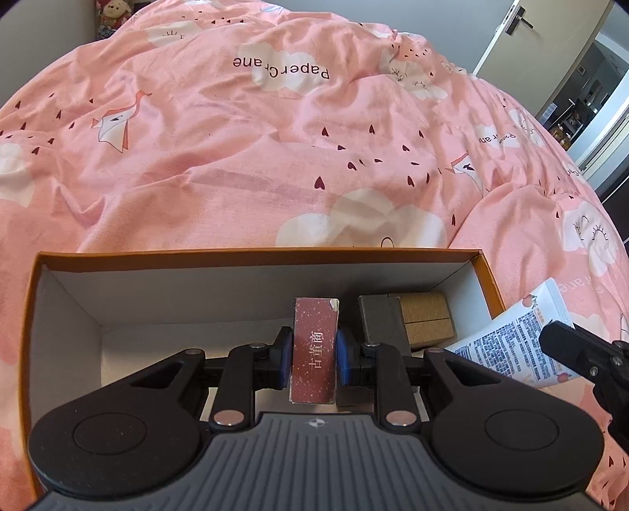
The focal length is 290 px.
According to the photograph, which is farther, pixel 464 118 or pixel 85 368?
pixel 464 118

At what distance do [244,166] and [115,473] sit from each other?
0.27 m

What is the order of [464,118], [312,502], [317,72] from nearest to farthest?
[312,502]
[317,72]
[464,118]

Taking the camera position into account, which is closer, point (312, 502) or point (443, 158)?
point (312, 502)

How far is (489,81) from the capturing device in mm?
1505

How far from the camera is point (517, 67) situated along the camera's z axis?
1.35 m

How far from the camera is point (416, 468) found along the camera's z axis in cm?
4.4

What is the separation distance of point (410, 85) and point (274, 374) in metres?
0.71

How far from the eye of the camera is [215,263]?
0.14 m

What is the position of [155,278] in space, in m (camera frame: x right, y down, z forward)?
(-0.087, 0.009, 0.143)

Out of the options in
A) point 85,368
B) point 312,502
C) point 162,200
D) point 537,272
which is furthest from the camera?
point 537,272

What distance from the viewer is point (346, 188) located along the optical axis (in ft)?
0.91

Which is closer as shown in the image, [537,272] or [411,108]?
[537,272]

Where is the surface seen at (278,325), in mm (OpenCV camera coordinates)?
(-30, 53, 240)

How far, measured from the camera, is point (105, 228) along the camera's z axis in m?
0.20

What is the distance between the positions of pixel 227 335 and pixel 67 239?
0.19 m

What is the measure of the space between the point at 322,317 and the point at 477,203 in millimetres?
339

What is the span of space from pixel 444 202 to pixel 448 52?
1.85 metres

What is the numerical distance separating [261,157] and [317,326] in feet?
0.65

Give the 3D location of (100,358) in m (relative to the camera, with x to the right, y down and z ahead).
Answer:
(-0.170, 0.076, 0.177)

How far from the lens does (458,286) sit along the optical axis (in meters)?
0.22

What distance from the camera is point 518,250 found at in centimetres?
29.9

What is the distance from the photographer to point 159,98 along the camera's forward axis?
32.4 cm
